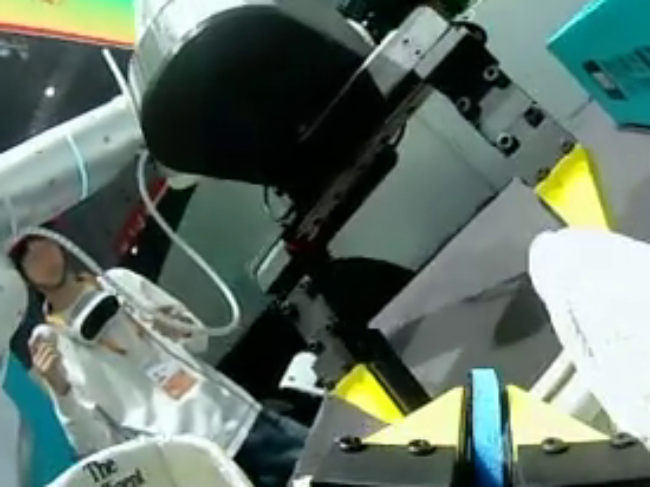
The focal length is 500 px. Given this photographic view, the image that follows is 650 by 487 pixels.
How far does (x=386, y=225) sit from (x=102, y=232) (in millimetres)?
4686

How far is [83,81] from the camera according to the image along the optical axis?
6.315 m

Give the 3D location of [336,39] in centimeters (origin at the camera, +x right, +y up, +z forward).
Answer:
(0.1, 7.2, 16.8)

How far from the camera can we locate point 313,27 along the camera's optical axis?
0.155 metres

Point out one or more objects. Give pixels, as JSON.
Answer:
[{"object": "insole", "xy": [485, 481]}]

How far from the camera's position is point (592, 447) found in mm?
77

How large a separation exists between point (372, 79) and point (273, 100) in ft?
0.118

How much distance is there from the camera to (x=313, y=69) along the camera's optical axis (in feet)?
0.546

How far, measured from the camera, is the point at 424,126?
2408 millimetres

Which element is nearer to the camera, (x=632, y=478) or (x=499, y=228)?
(x=632, y=478)

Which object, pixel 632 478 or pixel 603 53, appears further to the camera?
pixel 603 53

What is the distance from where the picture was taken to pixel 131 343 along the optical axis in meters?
1.316

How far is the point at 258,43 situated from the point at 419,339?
0.512 m

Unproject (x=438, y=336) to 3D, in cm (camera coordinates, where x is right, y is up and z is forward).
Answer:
(12.4, -10.5, 54.6)

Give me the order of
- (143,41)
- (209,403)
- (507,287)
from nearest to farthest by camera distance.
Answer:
(143,41)
(507,287)
(209,403)

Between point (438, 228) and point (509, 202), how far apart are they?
1882 millimetres

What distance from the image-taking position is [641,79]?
347mm

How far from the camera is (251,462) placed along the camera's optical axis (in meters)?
1.382
